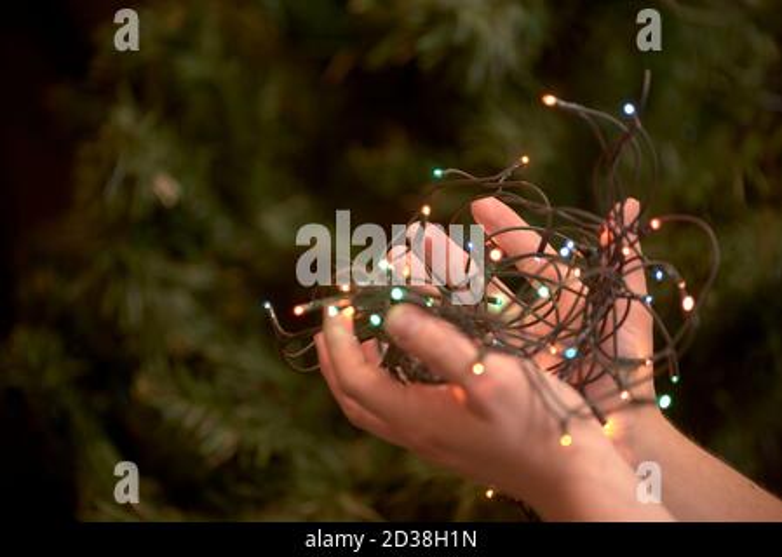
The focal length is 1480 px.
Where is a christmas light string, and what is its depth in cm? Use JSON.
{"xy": [540, 284], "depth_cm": 85.8}
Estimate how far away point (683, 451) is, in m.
0.841
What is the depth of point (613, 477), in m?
0.746
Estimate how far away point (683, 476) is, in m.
0.836
